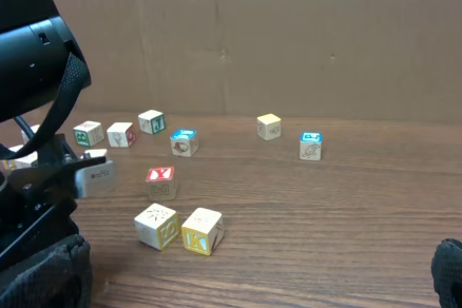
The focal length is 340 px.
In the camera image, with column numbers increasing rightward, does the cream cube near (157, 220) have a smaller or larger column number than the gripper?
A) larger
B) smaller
B)
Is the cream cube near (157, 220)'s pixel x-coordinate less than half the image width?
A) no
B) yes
B)
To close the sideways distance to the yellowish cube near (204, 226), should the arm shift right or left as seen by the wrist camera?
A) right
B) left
B)
